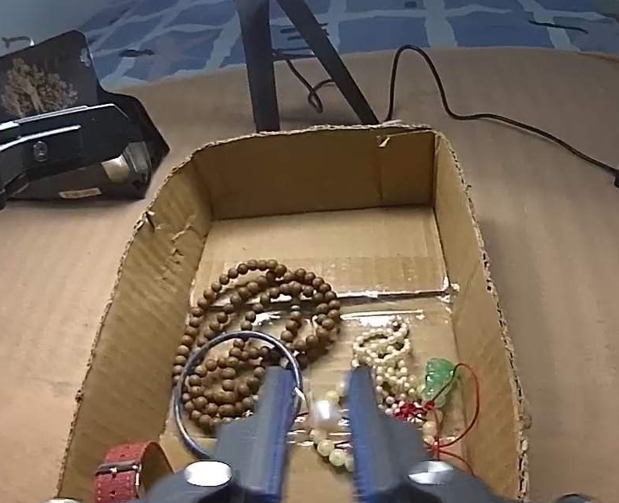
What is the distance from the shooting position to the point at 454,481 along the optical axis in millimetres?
74

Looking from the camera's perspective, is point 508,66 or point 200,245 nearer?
point 200,245

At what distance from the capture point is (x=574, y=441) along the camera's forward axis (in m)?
0.194

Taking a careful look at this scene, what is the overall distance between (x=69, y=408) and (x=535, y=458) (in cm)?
25.9

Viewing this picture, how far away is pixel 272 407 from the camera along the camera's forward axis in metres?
0.100

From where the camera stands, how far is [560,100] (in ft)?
1.254

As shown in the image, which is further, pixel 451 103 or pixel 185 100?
pixel 185 100

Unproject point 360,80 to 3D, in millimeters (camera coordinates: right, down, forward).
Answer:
(49, -167, 450)

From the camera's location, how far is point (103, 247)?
347 millimetres

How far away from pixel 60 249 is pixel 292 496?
0.902 feet

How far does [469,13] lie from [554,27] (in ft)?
0.385

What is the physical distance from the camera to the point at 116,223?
14.35 inches

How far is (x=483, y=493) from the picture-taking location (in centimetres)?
7.0

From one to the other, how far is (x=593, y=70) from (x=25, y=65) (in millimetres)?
531

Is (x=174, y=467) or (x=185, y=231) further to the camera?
(x=185, y=231)

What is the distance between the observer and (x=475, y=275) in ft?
0.703

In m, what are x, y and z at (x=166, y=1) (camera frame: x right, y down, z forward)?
(-0.286, -0.497, 0.837)

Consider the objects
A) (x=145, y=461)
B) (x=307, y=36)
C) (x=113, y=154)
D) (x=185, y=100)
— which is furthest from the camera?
(x=185, y=100)

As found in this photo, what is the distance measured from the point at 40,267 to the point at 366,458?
13.68 inches

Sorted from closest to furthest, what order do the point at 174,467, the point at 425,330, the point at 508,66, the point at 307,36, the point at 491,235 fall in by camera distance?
1. the point at 174,467
2. the point at 425,330
3. the point at 491,235
4. the point at 307,36
5. the point at 508,66

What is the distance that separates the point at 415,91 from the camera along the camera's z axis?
0.422 m

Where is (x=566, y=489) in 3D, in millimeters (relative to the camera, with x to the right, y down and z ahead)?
(118, 109, 179)

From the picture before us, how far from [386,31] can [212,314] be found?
439 millimetres
